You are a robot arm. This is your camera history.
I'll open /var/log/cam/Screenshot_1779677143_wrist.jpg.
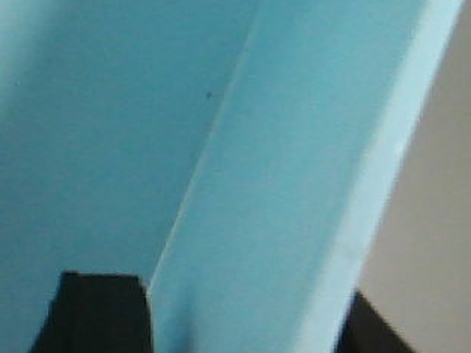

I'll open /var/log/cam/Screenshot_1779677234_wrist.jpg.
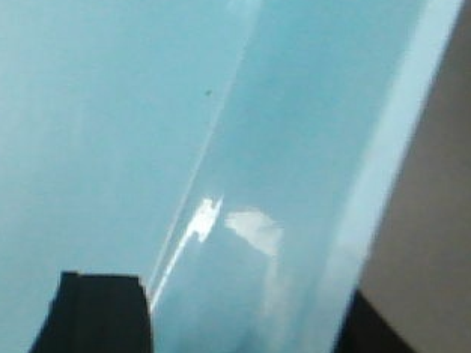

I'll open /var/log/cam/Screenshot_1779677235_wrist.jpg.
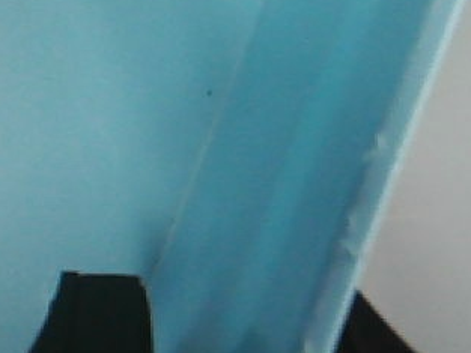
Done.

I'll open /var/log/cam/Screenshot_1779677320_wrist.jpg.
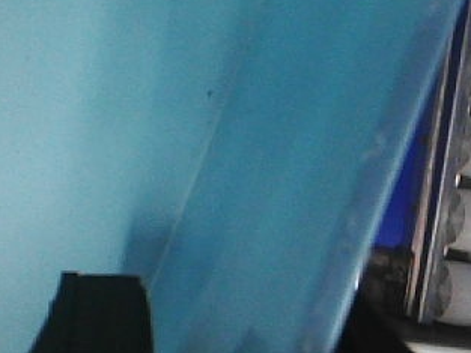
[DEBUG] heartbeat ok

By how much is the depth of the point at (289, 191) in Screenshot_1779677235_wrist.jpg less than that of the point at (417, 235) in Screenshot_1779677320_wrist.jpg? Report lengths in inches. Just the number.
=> 8.5
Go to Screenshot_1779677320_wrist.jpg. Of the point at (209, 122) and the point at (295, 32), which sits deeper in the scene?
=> point at (209, 122)
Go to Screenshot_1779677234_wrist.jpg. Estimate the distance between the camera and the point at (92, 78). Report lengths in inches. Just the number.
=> 6.9
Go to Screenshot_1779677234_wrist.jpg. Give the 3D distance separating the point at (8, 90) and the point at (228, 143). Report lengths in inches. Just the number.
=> 2.1
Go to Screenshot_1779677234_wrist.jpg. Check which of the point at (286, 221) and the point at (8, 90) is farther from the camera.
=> point at (8, 90)
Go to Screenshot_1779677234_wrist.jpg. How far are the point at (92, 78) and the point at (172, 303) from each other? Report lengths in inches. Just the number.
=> 2.2
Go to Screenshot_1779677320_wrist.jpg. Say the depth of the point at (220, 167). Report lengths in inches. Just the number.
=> 7.5
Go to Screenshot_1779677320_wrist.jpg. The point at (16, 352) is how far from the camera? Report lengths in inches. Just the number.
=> 7.8
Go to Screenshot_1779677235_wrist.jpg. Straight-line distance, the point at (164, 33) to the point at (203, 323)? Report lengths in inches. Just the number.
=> 2.8
